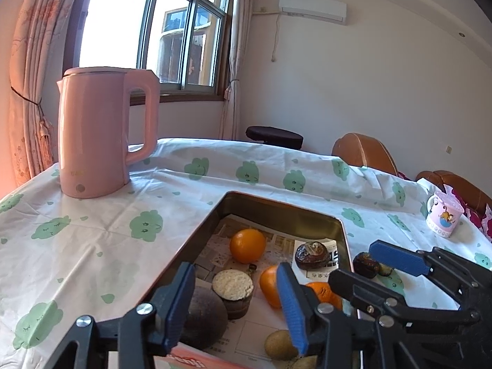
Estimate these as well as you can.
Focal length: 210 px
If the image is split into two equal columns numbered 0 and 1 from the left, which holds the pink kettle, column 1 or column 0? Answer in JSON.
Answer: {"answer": "column 0"}
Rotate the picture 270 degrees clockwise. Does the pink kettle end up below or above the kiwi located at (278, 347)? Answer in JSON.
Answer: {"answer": "below"}
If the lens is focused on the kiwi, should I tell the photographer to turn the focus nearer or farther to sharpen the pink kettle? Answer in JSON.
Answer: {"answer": "farther"}
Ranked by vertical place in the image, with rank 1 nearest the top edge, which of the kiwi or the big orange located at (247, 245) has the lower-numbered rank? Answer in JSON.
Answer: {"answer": "the big orange"}
